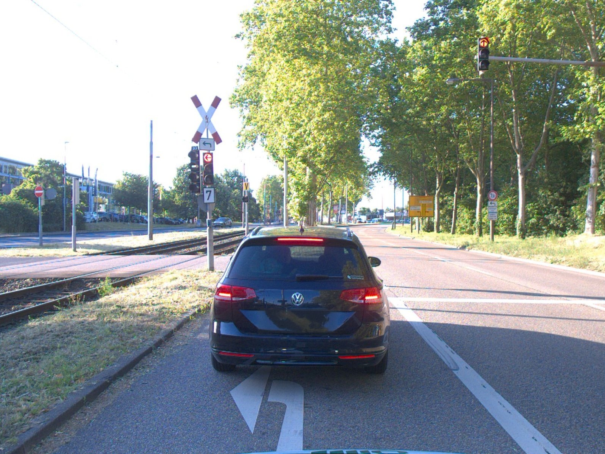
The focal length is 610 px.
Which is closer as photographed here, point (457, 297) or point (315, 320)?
point (315, 320)

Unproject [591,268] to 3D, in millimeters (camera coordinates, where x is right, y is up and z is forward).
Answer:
(9806, -1350, 20311)

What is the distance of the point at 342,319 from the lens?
5380mm

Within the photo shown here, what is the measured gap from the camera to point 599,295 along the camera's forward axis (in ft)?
43.5

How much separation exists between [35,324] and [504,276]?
13.4 m

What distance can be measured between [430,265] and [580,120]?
614 inches

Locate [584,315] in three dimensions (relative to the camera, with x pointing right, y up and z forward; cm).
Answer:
(486, -145, 1034)

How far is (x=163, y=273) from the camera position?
55.2 ft

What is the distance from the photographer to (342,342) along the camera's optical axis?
542cm

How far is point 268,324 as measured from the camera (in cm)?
540

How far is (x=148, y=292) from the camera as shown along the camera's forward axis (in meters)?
11.8

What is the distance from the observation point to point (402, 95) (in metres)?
50.8

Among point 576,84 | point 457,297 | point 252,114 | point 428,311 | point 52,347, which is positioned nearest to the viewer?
point 52,347

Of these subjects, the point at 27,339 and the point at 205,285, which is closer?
the point at 27,339

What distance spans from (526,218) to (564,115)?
8.80 m

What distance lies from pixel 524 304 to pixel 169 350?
7303 millimetres

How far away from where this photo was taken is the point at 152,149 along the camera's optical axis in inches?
1718

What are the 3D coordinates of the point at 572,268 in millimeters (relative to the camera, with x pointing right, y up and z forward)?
(9768, -1435, 21753)

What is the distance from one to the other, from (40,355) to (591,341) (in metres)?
6.78

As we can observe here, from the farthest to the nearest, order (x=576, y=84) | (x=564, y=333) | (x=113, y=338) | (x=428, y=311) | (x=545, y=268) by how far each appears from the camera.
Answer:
(x=576, y=84)
(x=545, y=268)
(x=428, y=311)
(x=564, y=333)
(x=113, y=338)

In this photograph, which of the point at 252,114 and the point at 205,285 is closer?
the point at 205,285

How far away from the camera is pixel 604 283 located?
16.0 m

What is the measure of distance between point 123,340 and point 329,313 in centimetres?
304
